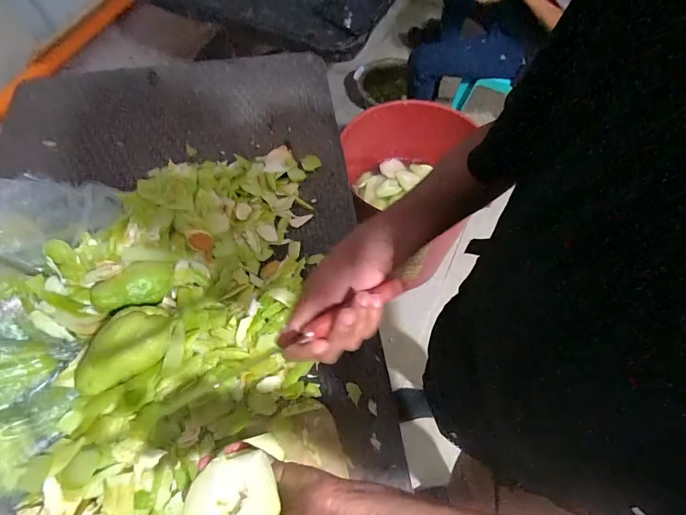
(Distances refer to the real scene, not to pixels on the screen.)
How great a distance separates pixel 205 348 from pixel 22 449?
23.7 cm

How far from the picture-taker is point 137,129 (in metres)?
0.800

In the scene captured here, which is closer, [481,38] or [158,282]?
[158,282]

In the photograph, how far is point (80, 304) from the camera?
0.527m

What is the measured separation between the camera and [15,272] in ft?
1.650

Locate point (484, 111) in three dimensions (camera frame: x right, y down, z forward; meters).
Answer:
(0.708, -0.734, 1.834)

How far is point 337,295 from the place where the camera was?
1.155 feet

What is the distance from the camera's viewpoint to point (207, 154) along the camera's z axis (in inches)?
32.06

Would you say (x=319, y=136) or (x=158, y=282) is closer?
(x=158, y=282)

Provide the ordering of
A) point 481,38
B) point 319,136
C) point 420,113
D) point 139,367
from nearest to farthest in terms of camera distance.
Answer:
point 139,367, point 319,136, point 420,113, point 481,38

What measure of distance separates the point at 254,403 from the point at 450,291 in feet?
3.629

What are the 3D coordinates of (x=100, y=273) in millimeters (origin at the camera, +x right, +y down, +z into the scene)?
(-365, 24, 550)

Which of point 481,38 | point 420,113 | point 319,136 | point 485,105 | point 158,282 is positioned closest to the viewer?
point 158,282

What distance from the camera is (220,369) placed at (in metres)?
0.539

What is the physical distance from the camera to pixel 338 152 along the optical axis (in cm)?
81.3

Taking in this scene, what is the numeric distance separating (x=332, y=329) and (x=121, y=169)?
68.7cm

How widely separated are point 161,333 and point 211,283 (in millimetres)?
128

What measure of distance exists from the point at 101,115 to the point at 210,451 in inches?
28.77

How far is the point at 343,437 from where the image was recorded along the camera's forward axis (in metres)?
0.535

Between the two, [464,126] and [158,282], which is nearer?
[158,282]

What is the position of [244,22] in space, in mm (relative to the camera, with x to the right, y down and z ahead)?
(-330, -781, 1216)

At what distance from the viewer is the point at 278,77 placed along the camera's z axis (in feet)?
3.143

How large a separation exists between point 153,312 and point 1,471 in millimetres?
247
